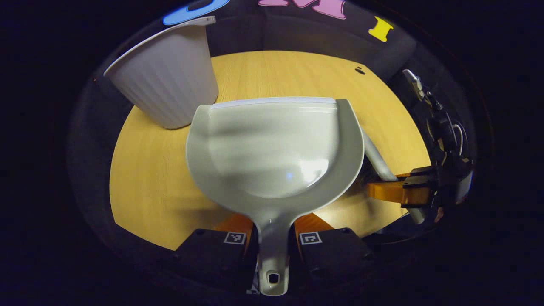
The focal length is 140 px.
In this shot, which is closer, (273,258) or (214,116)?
(273,258)

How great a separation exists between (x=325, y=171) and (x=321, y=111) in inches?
3.02

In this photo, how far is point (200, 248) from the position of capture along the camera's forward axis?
0.177 ft

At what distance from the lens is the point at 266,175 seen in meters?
0.138

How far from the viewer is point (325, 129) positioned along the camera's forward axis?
14.1cm

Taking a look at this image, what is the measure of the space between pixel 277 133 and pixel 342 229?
118 mm

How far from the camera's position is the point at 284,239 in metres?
0.088

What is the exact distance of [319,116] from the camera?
0.462ft

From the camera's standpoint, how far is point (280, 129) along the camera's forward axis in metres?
0.142

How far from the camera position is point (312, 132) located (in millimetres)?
142

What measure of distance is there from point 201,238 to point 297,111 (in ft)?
0.515

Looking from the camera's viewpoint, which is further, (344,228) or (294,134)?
(294,134)

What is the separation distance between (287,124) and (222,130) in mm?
73

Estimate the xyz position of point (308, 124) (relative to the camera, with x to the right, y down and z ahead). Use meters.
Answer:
(0.041, -0.038, 0.142)

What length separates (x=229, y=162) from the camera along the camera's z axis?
140mm

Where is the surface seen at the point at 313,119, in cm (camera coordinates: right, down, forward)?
(4.6, -4.5, 14.1)
